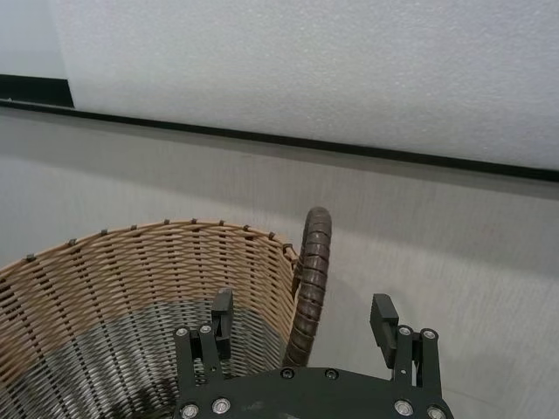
The spot at 217,224 is less than 0.97m from camera, true? Answer yes or no. -> yes
The spot at 447,68 is less than 0.5m from camera, true? Answer yes or no. -> yes
The spot at 507,257 is less than 0.6m from camera, true? Answer yes or no. -> yes
The spot at 441,268 is less than 0.2m from camera, true? Answer yes or no. -> no
The spot at 435,271 is less than 0.8m from camera, true? Answer yes or no. -> yes
The spot at 437,193 is less than 0.71m from camera, true? Answer yes or no. -> yes
Depth of the spot at 228,134 from the viewer? -> 0.465m
